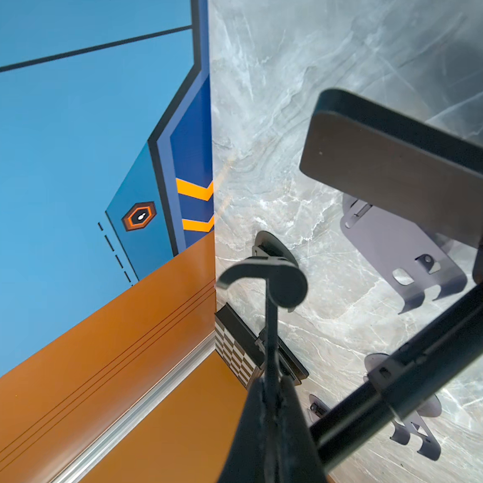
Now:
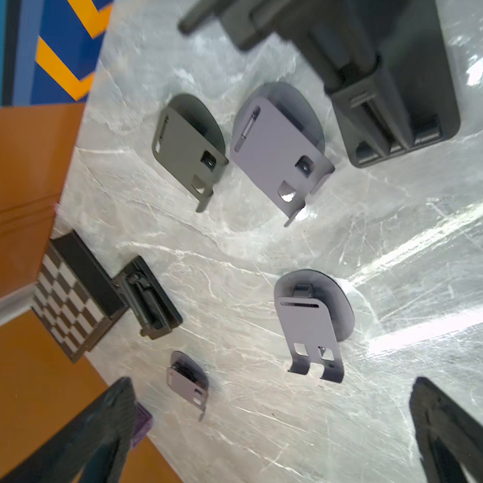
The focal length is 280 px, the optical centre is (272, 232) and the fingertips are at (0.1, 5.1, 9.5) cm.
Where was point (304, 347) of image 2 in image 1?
[401, 420]
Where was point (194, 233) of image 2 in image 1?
[296, 315]
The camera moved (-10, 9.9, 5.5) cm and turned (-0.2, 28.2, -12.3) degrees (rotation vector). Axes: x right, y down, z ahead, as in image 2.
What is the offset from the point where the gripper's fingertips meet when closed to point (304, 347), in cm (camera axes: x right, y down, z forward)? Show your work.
Same point in image 1: (401, 420)
Lens distortion: small
Corrected for the turn = (401, 420) rotated by (0.2, -28.2, 12.3) degrees = (217, 415)
Disparity in x = 217 - 304 = -87 px
Pixels from centre = 217 - 272 = -55 px
Depth = (focal length * move right - pixels from centre * move ahead) / disparity = (280 * (-10) - (-55) * 5.5) / (-87) = (-2800 - (-302.5)) / (-87) = -2497.5 / (-87) = 28.7 cm
Right of the camera: about 3.3 cm
Down from the camera: about 11.0 cm
Offset = (right, down, depth) - fingertips = (3.3, 11.0, 28.7) - (0.1, 5.1, 9.5) = (3.2, 5.9, 19.2) cm
Between the fingers? no
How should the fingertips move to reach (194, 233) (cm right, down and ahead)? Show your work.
Same point in image 1: (296, 315)
Lens distortion: small, but non-square pixels can throw off triangulation
Estimated depth: about 33.9 cm
Right of the camera = (x - centre x) * depth / focal length = (194 - 272) * 33.9 / 280 = -9.4 cm
Down from the camera = (y - centre y) * depth / focal length = (233 - 232) * 33.9 / 280 = 0.1 cm
Offset = (right, down, depth) - fingertips = (-9.4, 0.1, 33.9) - (0.1, 5.1, 9.5) = (-9.5, -5.0, 24.4) cm
Between the fingers? no
